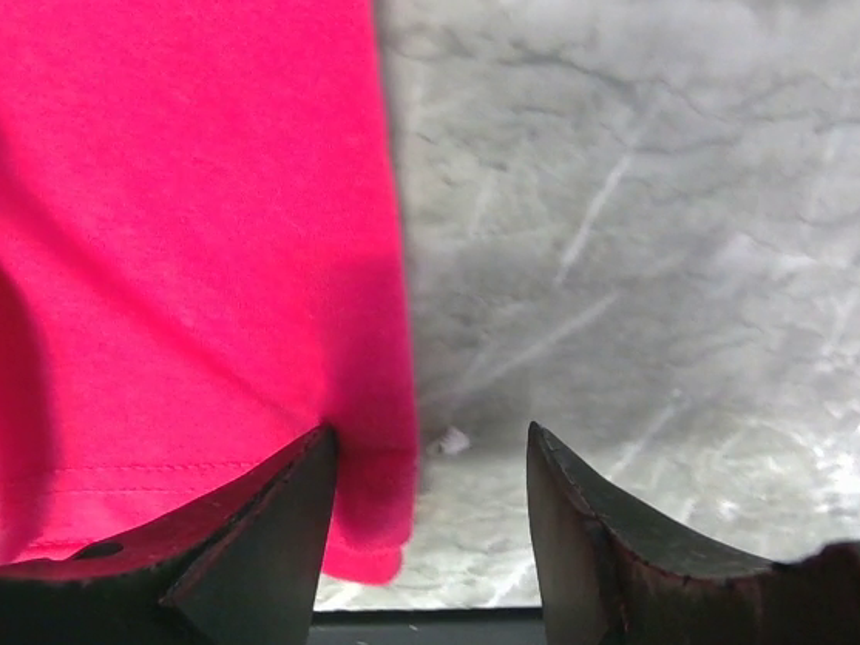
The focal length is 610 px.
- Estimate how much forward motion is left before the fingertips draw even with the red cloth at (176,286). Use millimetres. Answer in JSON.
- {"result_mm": 11}
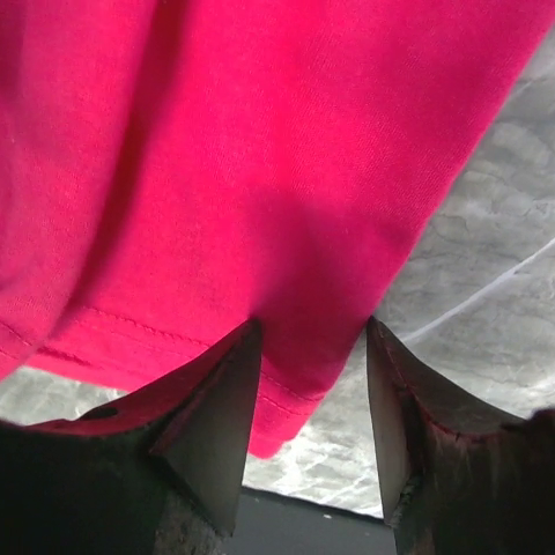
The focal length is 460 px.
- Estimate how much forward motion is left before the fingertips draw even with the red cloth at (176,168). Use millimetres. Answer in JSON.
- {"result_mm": 15}
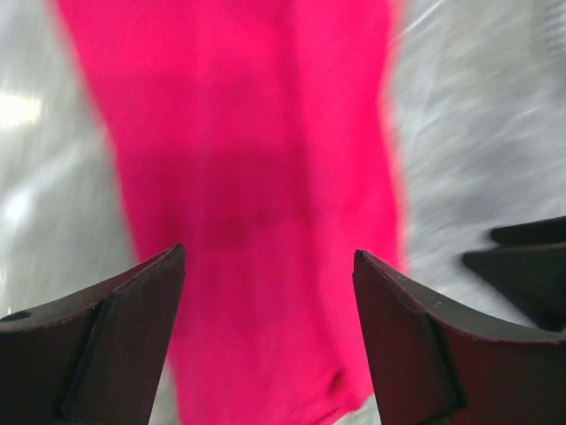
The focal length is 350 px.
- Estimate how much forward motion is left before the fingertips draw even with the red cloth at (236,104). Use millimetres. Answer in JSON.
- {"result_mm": 104}
